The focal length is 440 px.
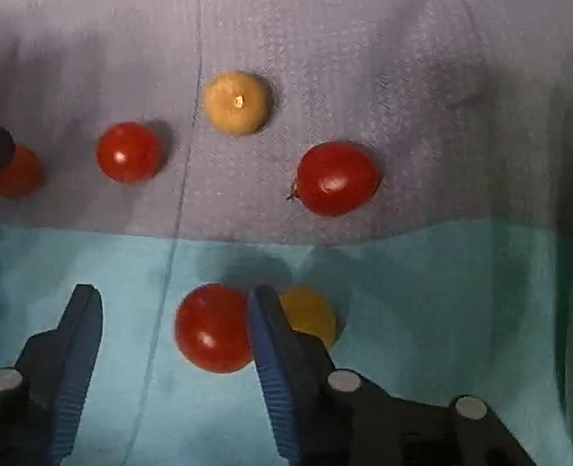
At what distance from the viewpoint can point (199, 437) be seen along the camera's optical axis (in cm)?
15.0

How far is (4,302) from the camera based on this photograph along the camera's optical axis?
0.584 feet

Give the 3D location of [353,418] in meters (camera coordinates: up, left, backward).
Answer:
(-0.035, -0.014, -0.078)

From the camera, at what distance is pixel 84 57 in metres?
0.202

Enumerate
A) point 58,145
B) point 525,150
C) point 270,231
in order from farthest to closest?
point 58,145 > point 270,231 > point 525,150

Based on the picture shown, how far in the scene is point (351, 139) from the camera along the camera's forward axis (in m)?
0.172

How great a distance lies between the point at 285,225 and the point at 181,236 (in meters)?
0.043

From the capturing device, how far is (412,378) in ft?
0.430

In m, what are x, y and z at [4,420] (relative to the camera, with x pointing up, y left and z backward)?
(-0.035, 0.047, -0.060)

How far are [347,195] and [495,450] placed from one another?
0.332 ft

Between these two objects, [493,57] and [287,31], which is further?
[287,31]

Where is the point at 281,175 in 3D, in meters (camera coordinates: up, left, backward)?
(0.023, 0.002, -0.177)

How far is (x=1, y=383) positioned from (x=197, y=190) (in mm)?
125

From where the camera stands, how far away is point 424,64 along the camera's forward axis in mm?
154

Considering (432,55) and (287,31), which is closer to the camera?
(432,55)

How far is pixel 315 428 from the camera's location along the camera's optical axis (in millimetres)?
78

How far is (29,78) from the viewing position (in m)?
0.206

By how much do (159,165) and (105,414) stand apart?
11.2 centimetres

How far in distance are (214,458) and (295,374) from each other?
0.079m

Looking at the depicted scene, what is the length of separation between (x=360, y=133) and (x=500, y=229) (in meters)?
0.068

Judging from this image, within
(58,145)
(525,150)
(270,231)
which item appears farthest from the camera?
(58,145)

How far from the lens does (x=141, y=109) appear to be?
0.633ft

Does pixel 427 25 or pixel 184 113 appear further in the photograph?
pixel 184 113
